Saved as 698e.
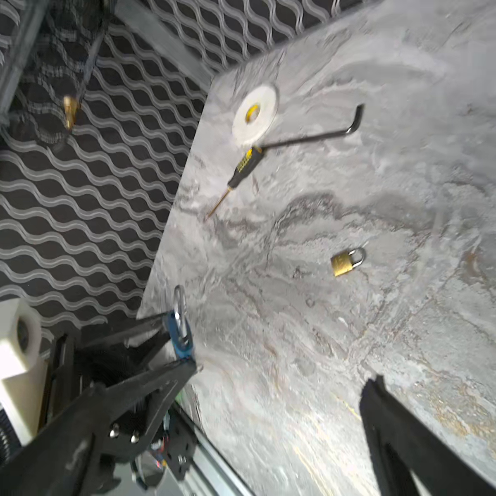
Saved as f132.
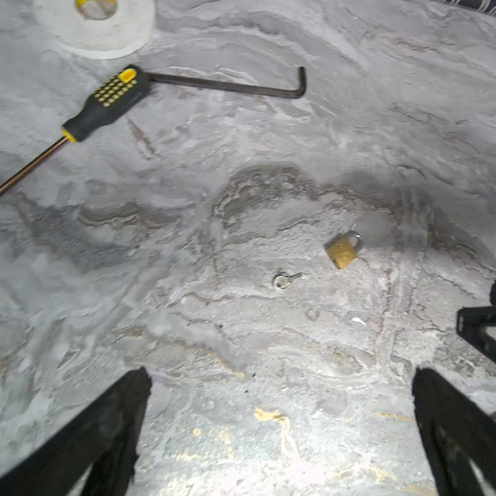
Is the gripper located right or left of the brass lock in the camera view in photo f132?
left

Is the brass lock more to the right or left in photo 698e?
right

